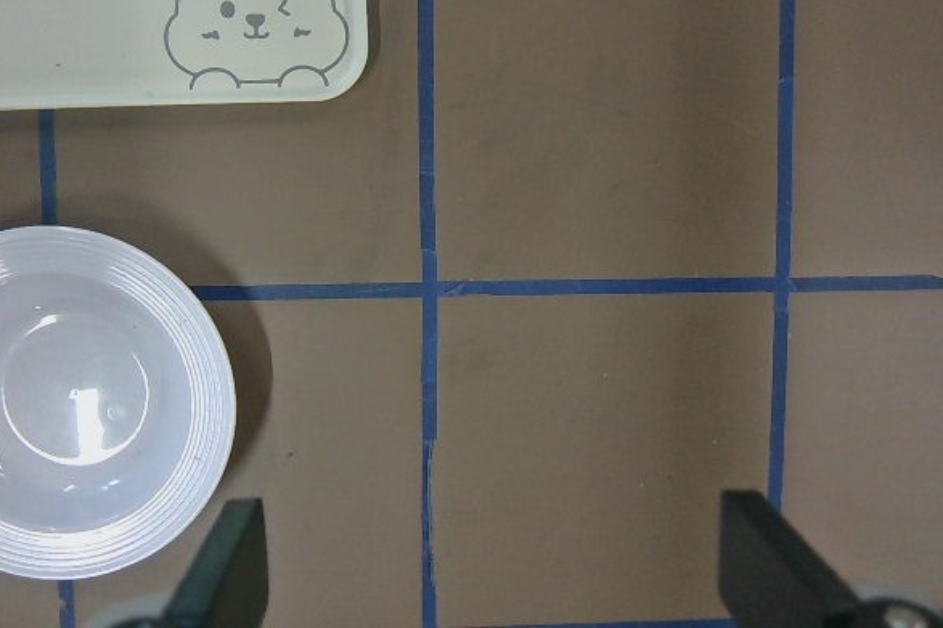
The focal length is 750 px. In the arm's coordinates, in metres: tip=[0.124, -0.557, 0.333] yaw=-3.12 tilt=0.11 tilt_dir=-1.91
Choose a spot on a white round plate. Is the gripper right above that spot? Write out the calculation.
White round plate: pixel (68, 399)
Going straight down, the gripper lands at: (433, 324)
Error right in the picture ~ -0.239 m
Error up in the picture ~ -0.041 m
Picture right, in the arm's axes = (cos(yaw), sin(yaw)) = (cos(-3.12), sin(-3.12)) = (-1.000, -0.022)
Picture up, in the arm's axes = (-sin(yaw), cos(yaw)) = (0.022, -1.000)
Move = error right * picture right + error up * picture up = -0.239 * (-1.000, -0.022) + (-0.041) * (0.022, -1.000) = (0.238, 0.046) m
Goal = tip + move = (0.124, -0.557) + (0.238, 0.046) = (0.362, -0.511) m
Distance to move = sqrt(0.238**2 + 0.046**2) = 0.242 m
Lined up (within 0.02 m)? 0.242 >= 0.02, so no
